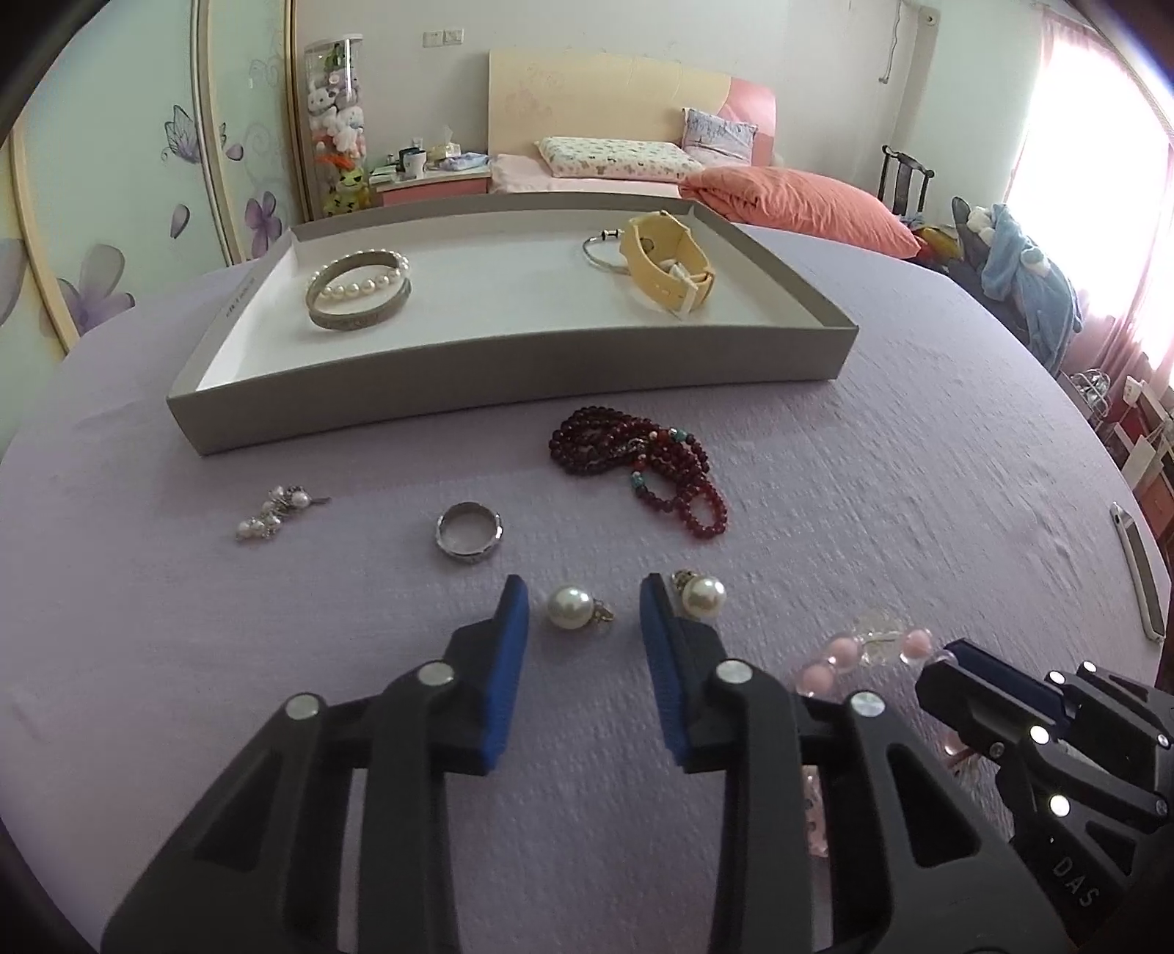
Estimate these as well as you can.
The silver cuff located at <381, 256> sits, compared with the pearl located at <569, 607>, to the left in the photo.
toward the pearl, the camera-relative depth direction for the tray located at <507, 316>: closer
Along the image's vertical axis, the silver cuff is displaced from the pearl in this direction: up.
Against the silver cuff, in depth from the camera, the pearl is closer.
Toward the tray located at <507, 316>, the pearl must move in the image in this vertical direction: up.
